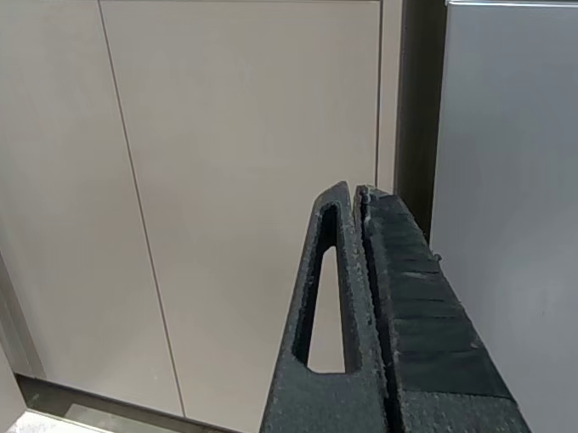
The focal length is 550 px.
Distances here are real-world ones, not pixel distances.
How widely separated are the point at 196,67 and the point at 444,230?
0.31 meters

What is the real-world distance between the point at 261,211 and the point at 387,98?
20.6 cm

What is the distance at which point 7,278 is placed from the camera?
89.2 cm

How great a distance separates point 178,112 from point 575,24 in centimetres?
41.5

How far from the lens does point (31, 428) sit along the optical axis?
102.3 centimetres

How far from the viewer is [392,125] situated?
1.782 feet

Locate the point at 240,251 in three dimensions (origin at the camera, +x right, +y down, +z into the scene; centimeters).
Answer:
(-6.1, 4.5, 69.0)

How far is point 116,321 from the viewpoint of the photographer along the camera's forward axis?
0.85m

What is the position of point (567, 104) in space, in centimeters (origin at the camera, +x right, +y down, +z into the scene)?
(20.2, -8.2, 38.5)

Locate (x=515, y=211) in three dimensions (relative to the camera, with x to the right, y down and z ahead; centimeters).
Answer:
(18.7, -0.4, 44.0)

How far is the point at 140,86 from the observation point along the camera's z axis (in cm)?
62.4

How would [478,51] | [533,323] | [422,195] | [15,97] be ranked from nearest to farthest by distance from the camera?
1. [478,51]
2. [533,323]
3. [422,195]
4. [15,97]

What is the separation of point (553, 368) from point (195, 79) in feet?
1.53

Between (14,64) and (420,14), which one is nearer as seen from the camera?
(420,14)

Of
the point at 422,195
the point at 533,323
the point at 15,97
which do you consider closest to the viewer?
the point at 533,323

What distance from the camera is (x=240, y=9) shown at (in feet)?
1.76

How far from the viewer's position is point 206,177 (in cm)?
65.4

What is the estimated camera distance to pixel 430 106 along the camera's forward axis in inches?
22.09

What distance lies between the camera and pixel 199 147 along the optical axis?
2.086 feet

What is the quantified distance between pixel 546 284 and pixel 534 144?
0.13m

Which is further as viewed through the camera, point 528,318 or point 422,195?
point 422,195

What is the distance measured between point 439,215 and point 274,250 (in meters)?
0.25
